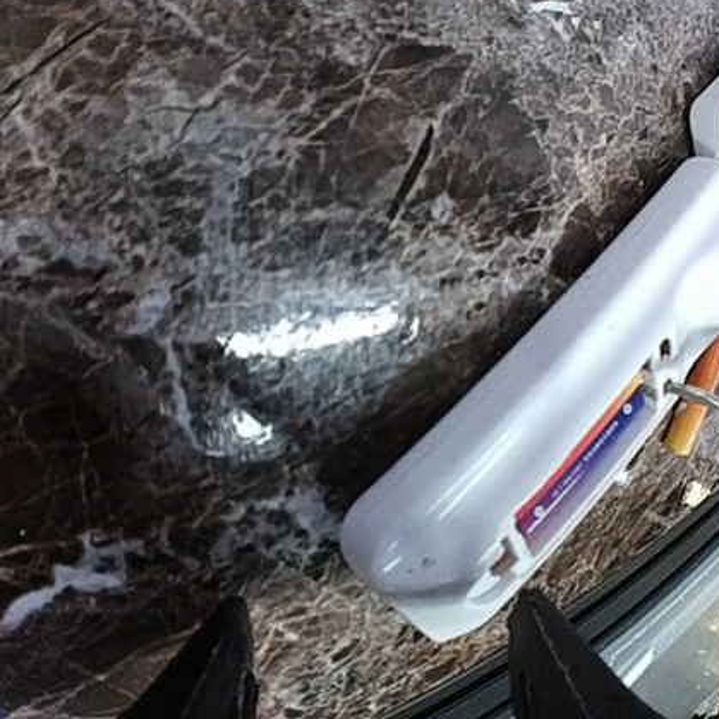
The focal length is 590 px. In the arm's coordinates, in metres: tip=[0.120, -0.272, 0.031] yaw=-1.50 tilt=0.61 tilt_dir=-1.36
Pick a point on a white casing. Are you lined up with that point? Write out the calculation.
White casing: pixel (424, 537)
Where the gripper would land, going straight down: (323, 557)
Gap right in the picture ≈ 0.010 m
Gap up in the picture ≈ 0.013 m
Picture right, in the arm's axes = (cos(yaw), sin(yaw)) = (cos(-1.50), sin(-1.50)) = (0.071, -0.997)
Picture up, in the arm's axes = (-sin(yaw), cos(yaw)) = (0.997, 0.071)
Move = gap right × picture right + gap up × picture up = 0.010 × (0.071, -0.997) + 0.013 × (0.997, 0.071) = (0.014, -0.009) m
Goal = tip + move = (0.120, -0.272) + (0.014, -0.009) = (0.134, -0.281) m
Distance to move = √(0.014² + (-0.009)²) = 0.017 m
Lined up (within 0.02 m)? 0.017 < 0.02, so yes
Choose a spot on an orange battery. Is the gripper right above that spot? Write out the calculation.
Orange battery: pixel (687, 422)
Where the gripper would land, going straight down: (323, 557)
Gap right in the picture ≈ 0.130 m
Gap up in the picture ≈ -0.014 m (measured parallel to the ground, though from here the point appears above the landing spot)
Picture right, in the arm's axes = (cos(yaw), sin(yaw)) = (cos(-1.50), sin(-1.50)) = (0.071, -0.997)
Picture up, in the arm's axes = (-sin(yaw), cos(yaw)) = (0.997, 0.071)
Move = gap right × picture right + gap up × picture up = 0.130 × (0.071, -0.997) + (-0.014) × (0.997, 0.071) = (-0.005, -0.131) m
Goal = tip + move = (0.120, -0.272) + (-0.005, -0.131) = (0.115, -0.403) m
Distance to move = √((-0.005)² + (-0.131)²) = 0.131 m
Lined up (within 0.02 m)? 0.131 ≥ 0.02, so no
